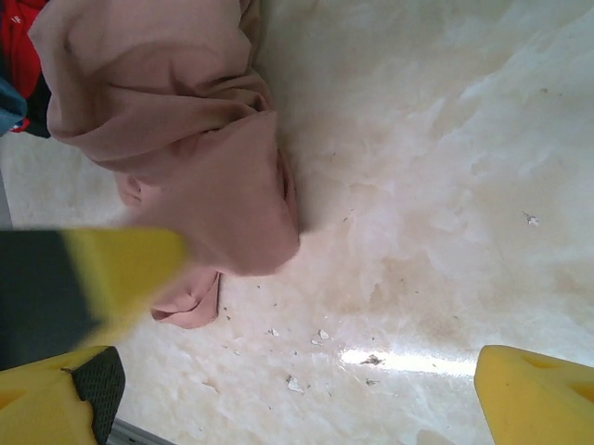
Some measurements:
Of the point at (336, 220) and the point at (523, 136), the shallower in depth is the point at (523, 136).
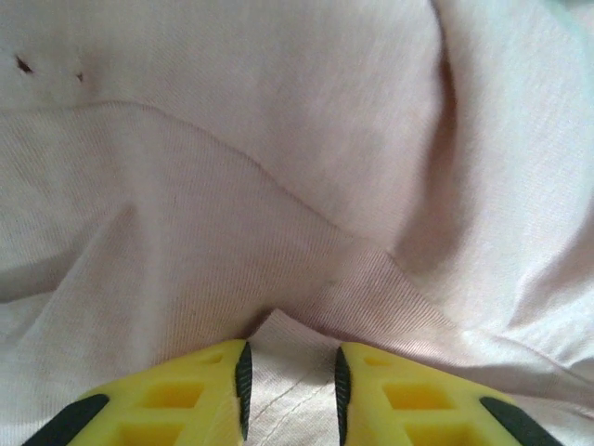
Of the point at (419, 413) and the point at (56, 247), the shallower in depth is the point at (419, 413).
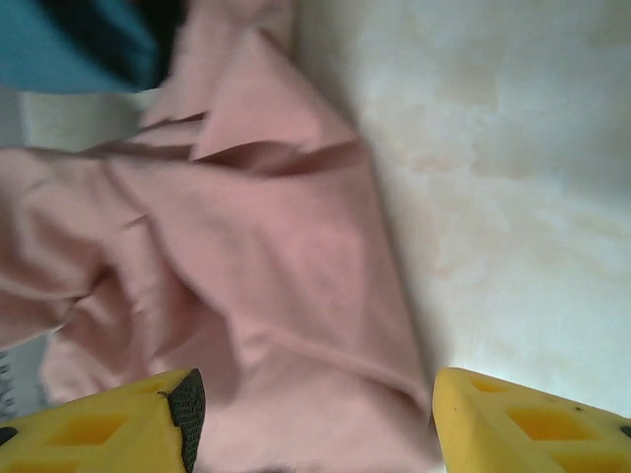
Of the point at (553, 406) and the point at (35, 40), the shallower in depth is the point at (553, 406).
